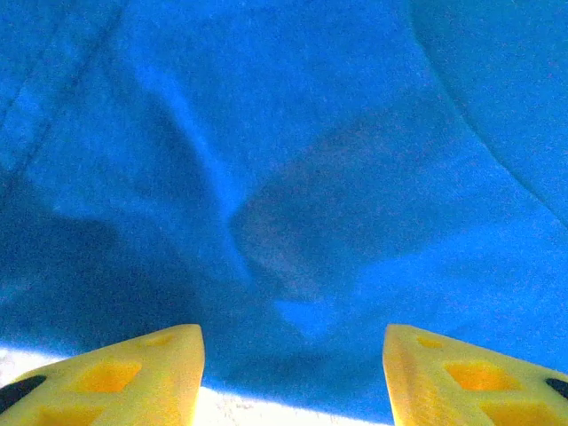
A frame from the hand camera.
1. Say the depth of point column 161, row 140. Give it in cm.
about 8.0 cm
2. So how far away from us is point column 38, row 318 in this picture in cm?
about 8.3 cm
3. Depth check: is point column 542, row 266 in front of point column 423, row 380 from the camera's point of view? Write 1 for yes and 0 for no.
0
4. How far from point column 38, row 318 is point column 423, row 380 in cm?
about 8.8 cm
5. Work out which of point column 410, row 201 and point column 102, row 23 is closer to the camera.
point column 102, row 23
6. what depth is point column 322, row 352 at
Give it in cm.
about 12.4 cm
